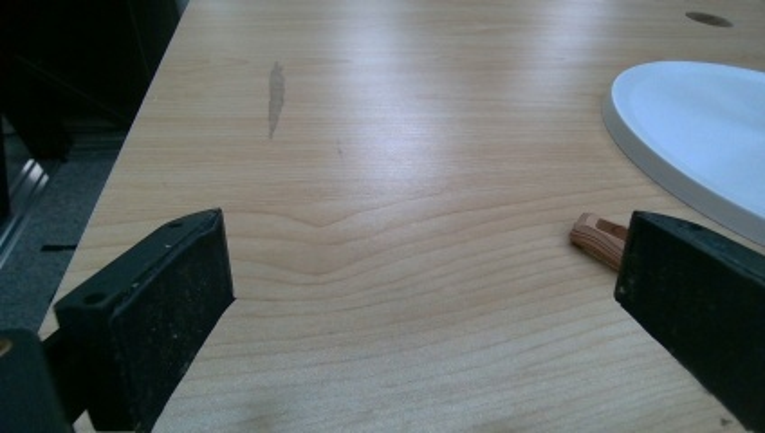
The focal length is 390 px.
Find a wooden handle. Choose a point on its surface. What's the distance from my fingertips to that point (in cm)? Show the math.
Where the fingertips would meet: at (417, 223), depth: about 11.2 cm
Wooden handle: at (598, 237), depth: about 15.9 cm
Forward = object depth - fingertip depth = 15.9 - 11.2 = 4.7 cm
Right of the fingertips: about 7.8 cm
Down from the fingertips: about 0.6 cm
Total distance = sqrt(forward^2 + right^2 + down^2) = sqrt(4.7^2 + 7.8^2 + 0.6^2) = 9.1 cm
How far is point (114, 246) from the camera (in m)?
0.148
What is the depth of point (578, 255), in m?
0.164
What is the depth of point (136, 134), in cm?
19.9
